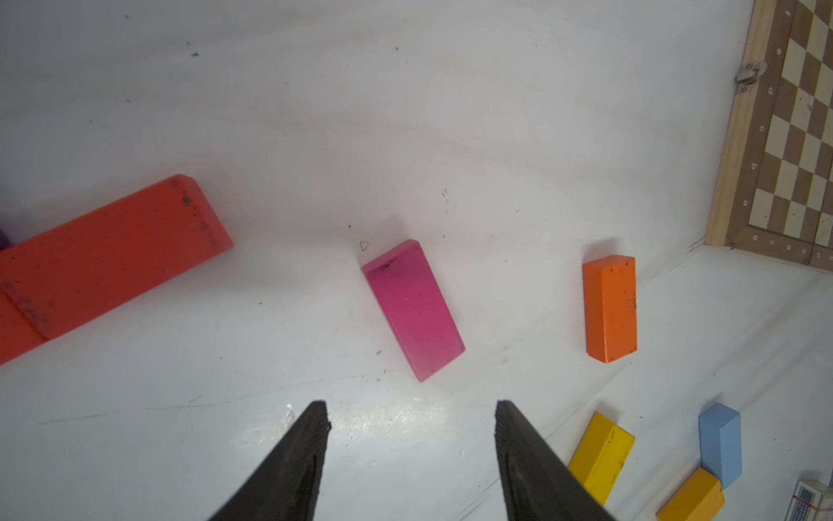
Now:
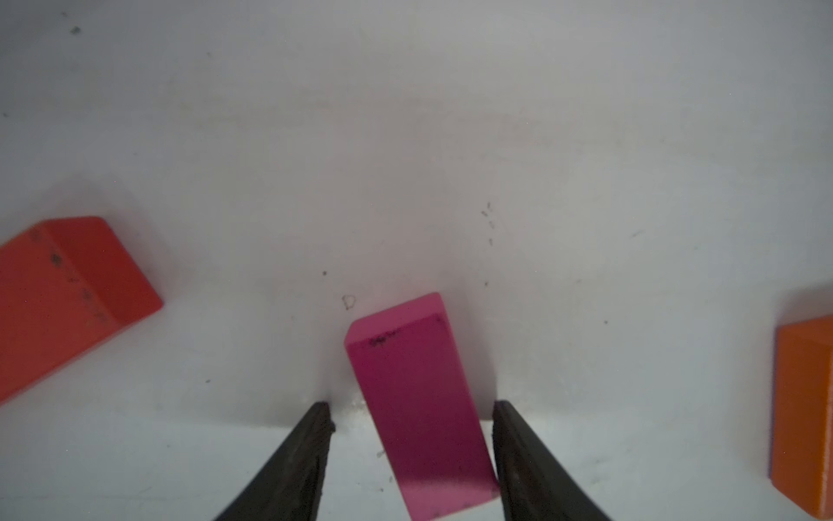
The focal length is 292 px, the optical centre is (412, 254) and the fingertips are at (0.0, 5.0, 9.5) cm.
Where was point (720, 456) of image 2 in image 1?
[562, 341]
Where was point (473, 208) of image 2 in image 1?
[436, 191]
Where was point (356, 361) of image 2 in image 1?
[372, 280]
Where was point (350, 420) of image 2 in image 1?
[364, 326]
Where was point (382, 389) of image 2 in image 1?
[389, 296]
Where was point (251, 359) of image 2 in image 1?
[296, 283]
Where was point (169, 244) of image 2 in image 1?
[244, 202]
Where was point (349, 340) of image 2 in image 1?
[367, 268]
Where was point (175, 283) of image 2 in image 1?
[245, 229]
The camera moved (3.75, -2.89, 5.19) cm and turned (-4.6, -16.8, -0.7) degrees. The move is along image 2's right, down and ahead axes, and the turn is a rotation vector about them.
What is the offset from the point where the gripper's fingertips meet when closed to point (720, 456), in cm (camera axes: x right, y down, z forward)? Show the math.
Match in image 1: (562, 341)
Lens distortion: small
Without the rotation = (562, 341) rotated by (4.6, 16.8, 0.7) degrees = (687, 336)
Disparity in y = 336 - 456 = -120 px
Pixels from centre = 336 - 254 = 82 px
Depth = (focal length · move down - pixels from centre · move ahead) / disparity = (292 · (-2.89) - 82 · 5.19) / (-120) = (-843.88 - 425.58) / (-120) = -1269.46 / (-120) = 10.6 cm
Right of the camera ≈ 11.2 cm
Down from the camera ≈ 6.9 cm
Offset = (right, down, depth) - fingertips = (11.2, 6.9, 10.6) - (0.0, 5.0, 9.5) = (11.2, 1.9, 1.1) cm
Between the fingers? no
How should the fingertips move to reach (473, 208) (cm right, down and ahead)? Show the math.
Match in image 1: (436, 191)
Lens distortion: small
Without the rotation = (436, 191) rotated by (4.6, 16.8, 0.7) degrees = (530, 161)
Disparity in x = 530 - 473 = 57 px
Pixels from centre = 530 - 412 = 118 px
Depth = (focal length · move right - pixels from centre · move ahead) / disparity = (292 · 3.75 - 118 · 5.19) / 57 = (1095 - 612.42) / 57 = 482.58 / 57 = 8.5 cm
Right of the camera = (x - centre x) · depth / focal length = (473 - 412) · 8.5 / 292 = 1.8 cm
Down from the camera = (y - centre y) · depth / focal length = (208 - 254) · 8.5 / 292 = -1.3 cm
Offset = (right, down, depth) - fingertips = (1.8, -1.3, 8.5) - (0.0, 5.0, 9.5) = (1.8, -6.3, -1.0) cm
Between the fingers? no
